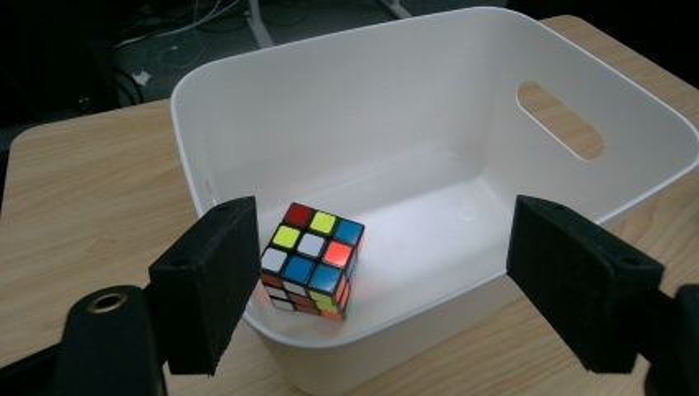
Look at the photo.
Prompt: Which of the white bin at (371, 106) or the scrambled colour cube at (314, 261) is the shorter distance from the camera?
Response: The scrambled colour cube

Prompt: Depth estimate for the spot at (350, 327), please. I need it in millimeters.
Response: 267 millimeters

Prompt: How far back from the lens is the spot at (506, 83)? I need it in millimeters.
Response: 303 millimeters

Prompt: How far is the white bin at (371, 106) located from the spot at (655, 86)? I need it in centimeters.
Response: 44.1 centimeters

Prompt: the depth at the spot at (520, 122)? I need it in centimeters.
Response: 30.4 centimeters

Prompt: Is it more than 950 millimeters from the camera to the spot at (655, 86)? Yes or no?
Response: No

